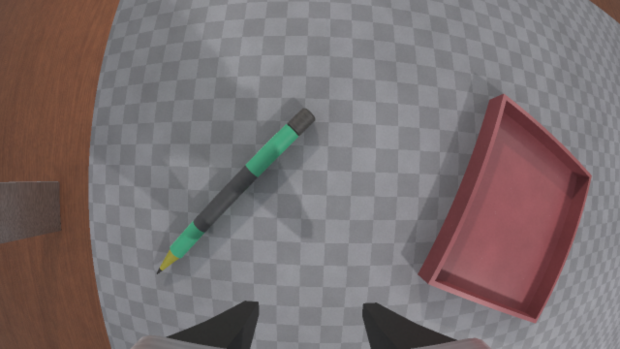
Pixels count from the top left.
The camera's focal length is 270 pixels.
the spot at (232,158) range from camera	15.9 centimeters
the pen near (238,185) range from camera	14.9 centimeters
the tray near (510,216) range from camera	15.6 centimeters
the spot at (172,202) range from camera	15.9 centimeters
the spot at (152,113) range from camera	16.0 centimeters
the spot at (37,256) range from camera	102.2 centimeters
